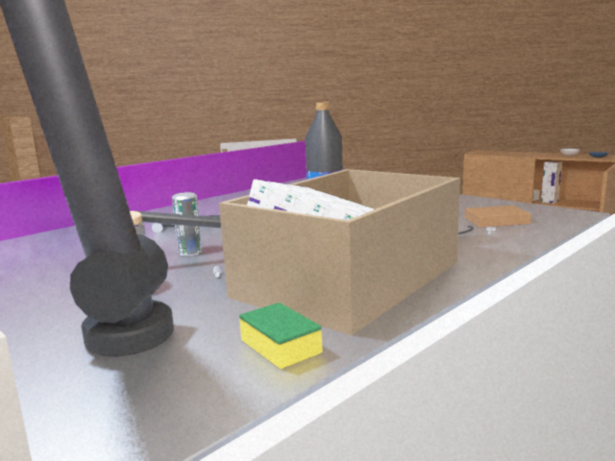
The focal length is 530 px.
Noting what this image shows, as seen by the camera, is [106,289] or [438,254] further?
[438,254]

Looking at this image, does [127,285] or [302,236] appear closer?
[127,285]

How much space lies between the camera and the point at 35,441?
561mm

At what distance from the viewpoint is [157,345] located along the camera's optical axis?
2.469 feet

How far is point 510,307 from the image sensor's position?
0.495 metres

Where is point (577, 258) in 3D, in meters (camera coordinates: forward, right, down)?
(0.604, 0.309, 0.032)

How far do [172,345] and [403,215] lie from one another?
404 mm

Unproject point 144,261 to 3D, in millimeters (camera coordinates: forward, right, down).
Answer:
(746, -231, 44)

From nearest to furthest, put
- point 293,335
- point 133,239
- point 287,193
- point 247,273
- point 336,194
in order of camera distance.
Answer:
point 293,335, point 133,239, point 287,193, point 247,273, point 336,194

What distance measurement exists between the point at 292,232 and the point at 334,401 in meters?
0.470

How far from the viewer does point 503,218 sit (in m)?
1.288

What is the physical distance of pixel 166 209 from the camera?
1.619m

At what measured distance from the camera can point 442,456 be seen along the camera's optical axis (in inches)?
17.57

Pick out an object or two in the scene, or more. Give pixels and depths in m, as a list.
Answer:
- box (497,216): 1.286 m
- can (186,233): 1.140 m
- sponge (281,334): 0.688 m

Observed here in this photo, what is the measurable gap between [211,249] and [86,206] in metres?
0.512

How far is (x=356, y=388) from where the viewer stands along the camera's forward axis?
13.68 inches

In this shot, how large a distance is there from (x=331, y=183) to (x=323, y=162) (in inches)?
5.18

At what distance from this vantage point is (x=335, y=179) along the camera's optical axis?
111.7cm
